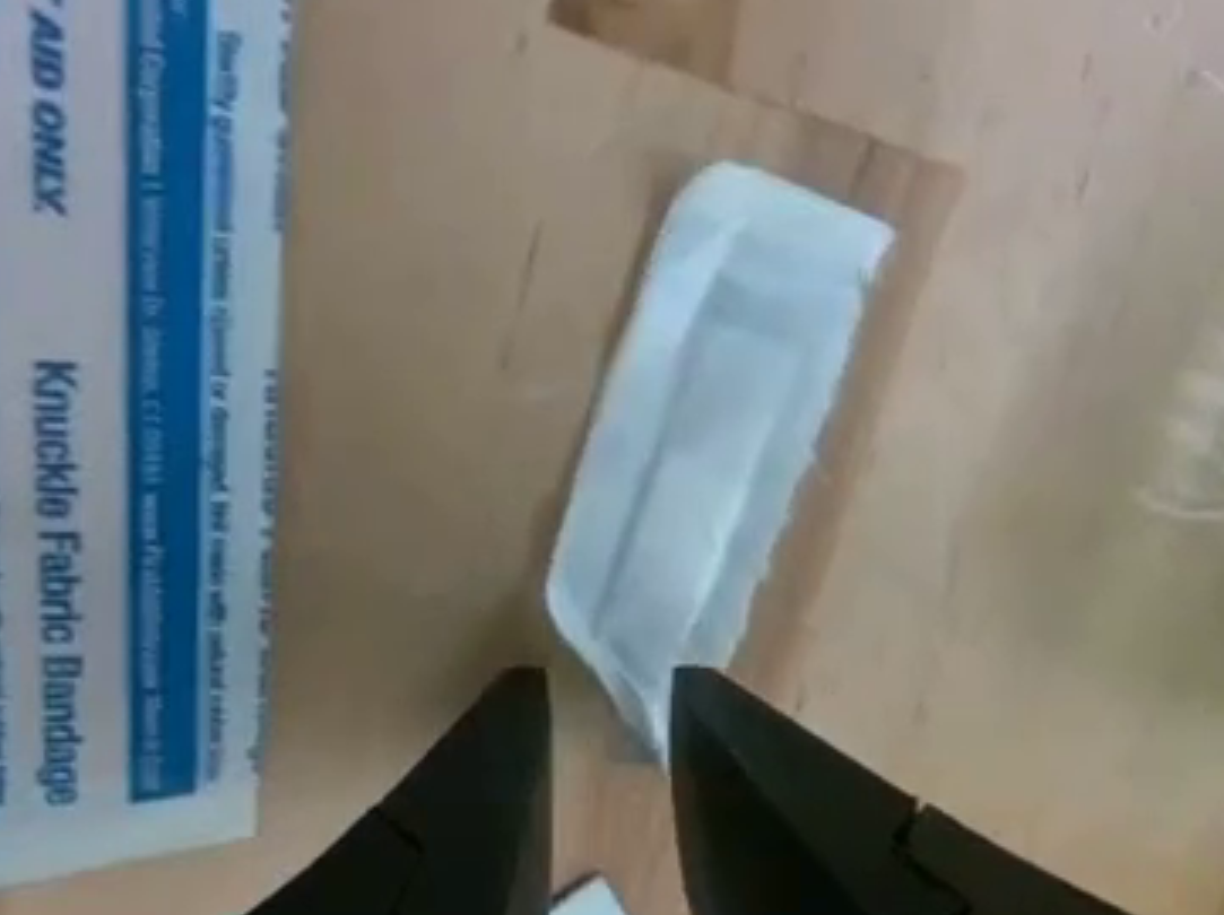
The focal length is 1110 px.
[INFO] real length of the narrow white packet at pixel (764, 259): 2.0 inches.
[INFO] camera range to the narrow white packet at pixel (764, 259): 4.0 inches.
